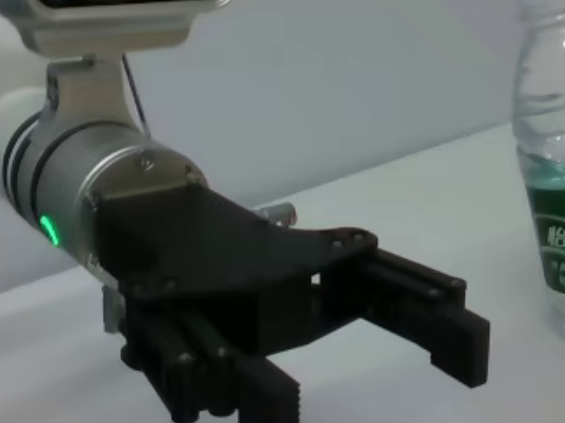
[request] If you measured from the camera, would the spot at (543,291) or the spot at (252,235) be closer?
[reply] The spot at (252,235)
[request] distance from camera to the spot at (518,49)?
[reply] 92.8 centimeters
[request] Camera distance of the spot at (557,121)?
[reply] 47.1 centimeters
